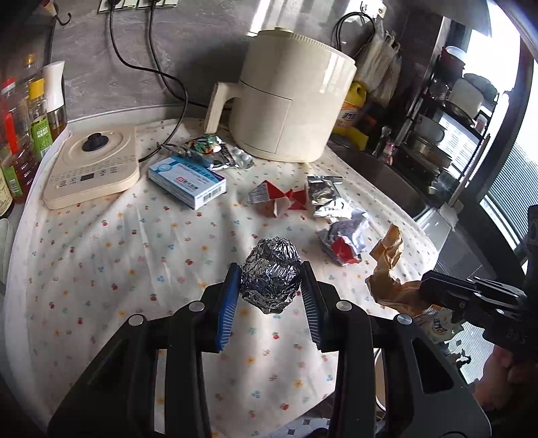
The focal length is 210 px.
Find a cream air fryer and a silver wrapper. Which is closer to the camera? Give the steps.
Cream air fryer: pixel (288, 95), depth ~ 30.5 cm
Silver wrapper: pixel (271, 270), depth ~ 11.5 cm
Compare the depths: 11.5 < 30.5
Closer to the camera: silver wrapper
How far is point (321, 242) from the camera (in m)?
0.280
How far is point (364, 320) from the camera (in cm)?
6.8
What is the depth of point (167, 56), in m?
0.315
